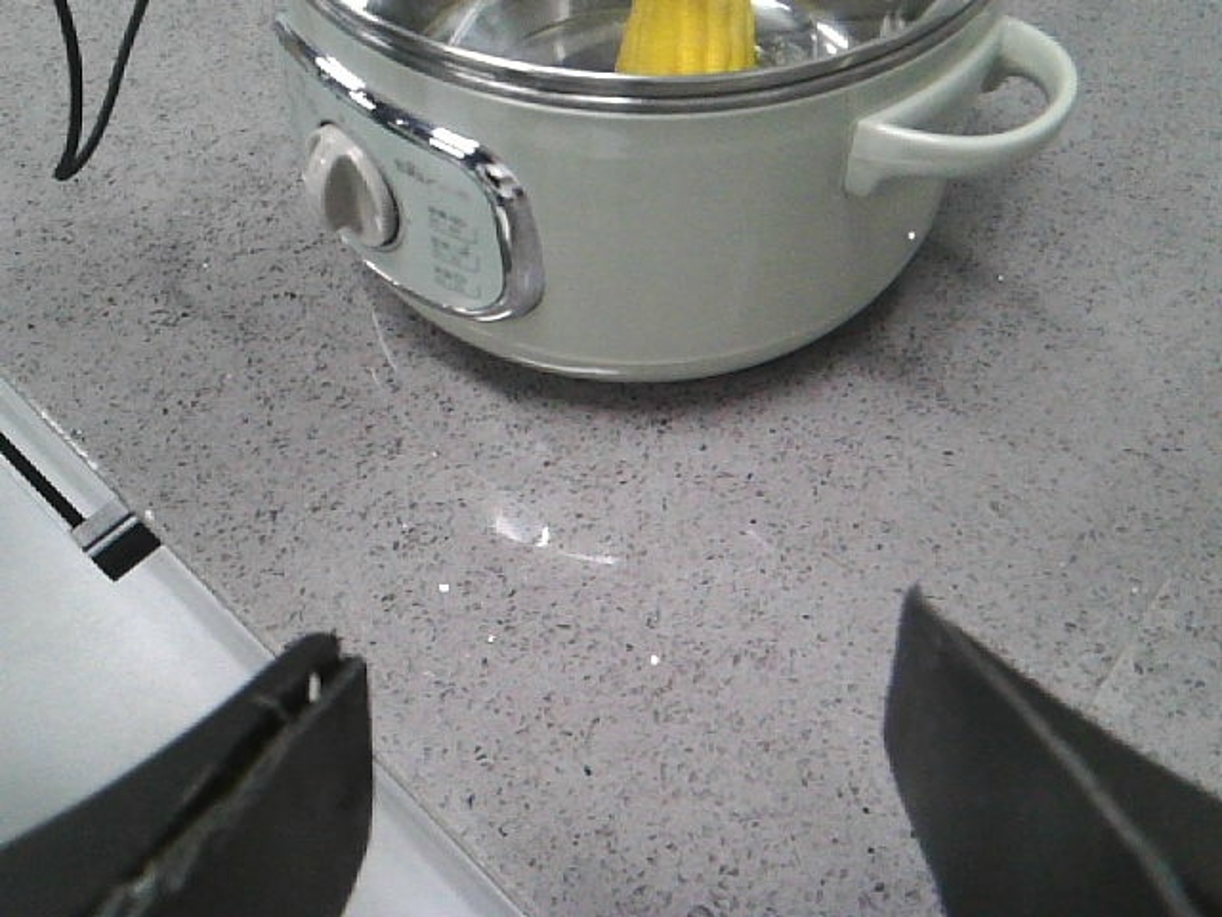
Does the knob near [350, 195] lie within pixel columns 0 to width / 2?
A. no
B. yes

B. yes

If the corn near [673, 37] were turned to face the knob near [350, 195], would it be facing to the left or right in the photo?
A. right
B. left

B. left

If the image is read out row by row starting from the top, is the corn near [673, 37] reached before the knob near [350, 195]?
A. yes
B. no

A. yes

